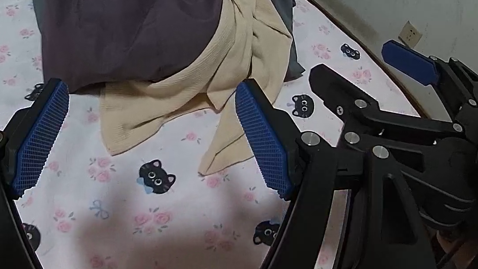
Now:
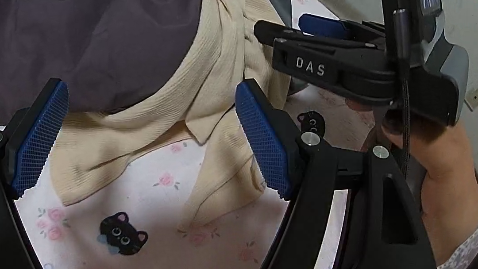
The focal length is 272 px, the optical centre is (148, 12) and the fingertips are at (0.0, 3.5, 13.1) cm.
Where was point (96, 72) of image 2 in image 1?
[147, 50]
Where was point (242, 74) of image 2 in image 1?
[249, 60]
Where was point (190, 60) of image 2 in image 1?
[211, 46]
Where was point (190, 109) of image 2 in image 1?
[210, 82]
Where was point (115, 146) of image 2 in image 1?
[153, 109]
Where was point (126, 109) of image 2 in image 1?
[164, 80]
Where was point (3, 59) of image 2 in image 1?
[72, 41]
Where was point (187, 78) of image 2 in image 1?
[208, 59]
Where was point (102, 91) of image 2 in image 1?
[150, 64]
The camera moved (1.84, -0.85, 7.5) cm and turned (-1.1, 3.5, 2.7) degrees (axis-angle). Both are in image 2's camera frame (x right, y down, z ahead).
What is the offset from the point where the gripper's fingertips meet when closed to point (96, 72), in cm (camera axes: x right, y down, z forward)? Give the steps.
Match in image 1: (147, 50)
Lens distortion: small
Without the rotation = (147, 50) rotated by (1.1, -3.5, -2.7) degrees = (132, 45)
Parallax in x = 132 - 96 = 36 px
Pixels from centre = 132 - 148 = -16 px
Depth = (focal length · move right - pixels from centre · move ahead) / parallax = (272 · 1.84 - (-16) · 7.5) / 36 = (500.48 - (-120)) / 36 = 620.48 / 36 = 17.2 cm
Right of the camera ≈ -3.4 cm
Down from the camera ≈ 3.9 cm
From the fingertips = (right, down, depth) - fingertips = (-3.4, 3.9, 17.2) - (0.0, 3.5, 13.1) = (-3.4, 0.4, 4.1) cm
Would the fingertips close on that exact spot? no
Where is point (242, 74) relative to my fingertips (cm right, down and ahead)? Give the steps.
Match in image 1: (249, 60)
Lens distortion: small
Without the rotation = (249, 60) rotated by (1.1, -3.5, -2.7) degrees = (232, 49)
Parallax in y = 49 - 74 = -25 px
Pixels from centre = 49 - 12 = 37 px
Depth = (focal length · move down - pixels from centre · move ahead) / parallax = (272 · (-0.85) - 37 · 7.5) / (-25) = (-231.2 - 277.5) / (-25) = -508.7 / (-25) = 20.3 cm
Right of the camera ≈ 7.5 cm
Down from the camera ≈ 4.9 cm
From the fingertips = (right, down, depth) - fingertips = (7.5, 4.9, 20.3) - (0.0, 3.5, 13.1) = (7.5, 1.4, 7.2) cm
Would the fingertips close on that exact spot? no
